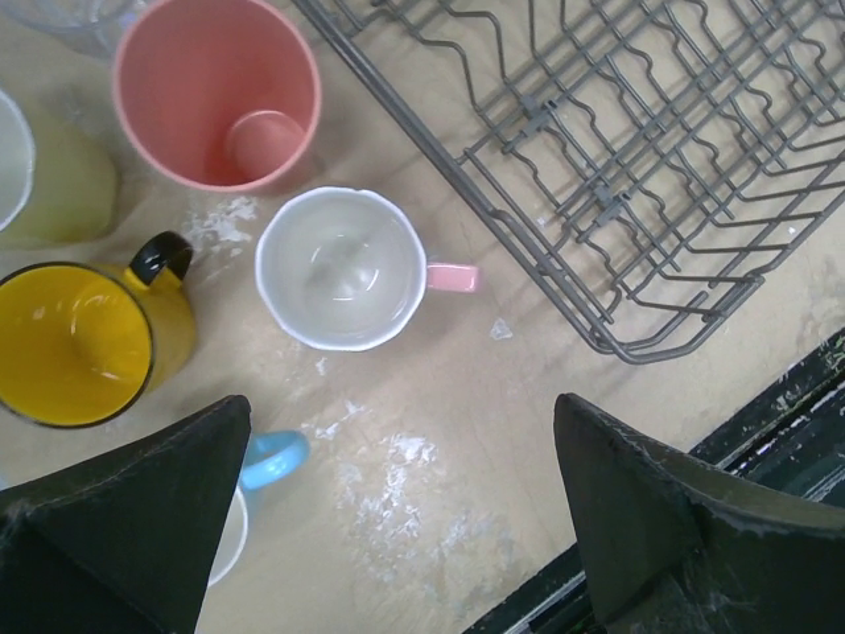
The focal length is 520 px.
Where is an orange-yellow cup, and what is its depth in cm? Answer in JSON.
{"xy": [73, 344], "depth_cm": 33.3}
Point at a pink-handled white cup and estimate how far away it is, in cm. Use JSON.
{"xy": [339, 268], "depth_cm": 35.7}
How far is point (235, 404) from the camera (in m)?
0.14
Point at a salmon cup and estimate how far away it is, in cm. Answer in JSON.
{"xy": [218, 93], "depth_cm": 29.8}
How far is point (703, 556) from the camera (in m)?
0.07
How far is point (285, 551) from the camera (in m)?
0.38
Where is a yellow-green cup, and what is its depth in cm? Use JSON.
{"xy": [60, 172], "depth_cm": 24.9}
